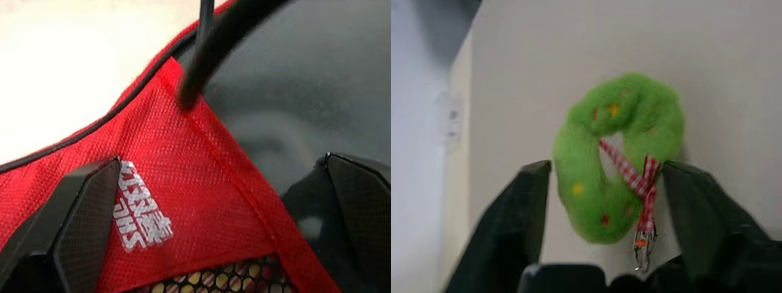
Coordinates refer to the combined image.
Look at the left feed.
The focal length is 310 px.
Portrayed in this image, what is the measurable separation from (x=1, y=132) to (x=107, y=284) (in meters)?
0.071

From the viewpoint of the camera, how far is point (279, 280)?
0.291 feet

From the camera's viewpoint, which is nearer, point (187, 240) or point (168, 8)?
point (187, 240)

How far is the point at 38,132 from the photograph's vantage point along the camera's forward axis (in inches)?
4.46

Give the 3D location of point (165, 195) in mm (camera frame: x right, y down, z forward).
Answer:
(-9, 15, 97)

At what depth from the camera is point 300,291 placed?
8.5 cm

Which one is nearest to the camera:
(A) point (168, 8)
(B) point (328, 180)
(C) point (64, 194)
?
(C) point (64, 194)

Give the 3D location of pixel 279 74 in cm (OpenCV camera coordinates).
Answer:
(3.1, -2.7, 11.5)

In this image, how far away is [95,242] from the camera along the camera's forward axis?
0.250ft

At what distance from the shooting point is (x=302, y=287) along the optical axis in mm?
85

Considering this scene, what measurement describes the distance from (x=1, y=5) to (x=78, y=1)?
0.039 m

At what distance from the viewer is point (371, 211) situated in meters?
0.076

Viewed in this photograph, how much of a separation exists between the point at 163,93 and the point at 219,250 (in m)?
0.059

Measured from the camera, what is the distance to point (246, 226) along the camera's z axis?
9.4 cm

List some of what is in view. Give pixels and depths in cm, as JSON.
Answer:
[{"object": "case", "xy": [203, 211], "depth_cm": 9.6}]

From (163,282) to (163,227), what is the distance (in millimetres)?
15

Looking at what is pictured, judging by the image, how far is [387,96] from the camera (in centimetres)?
11.5
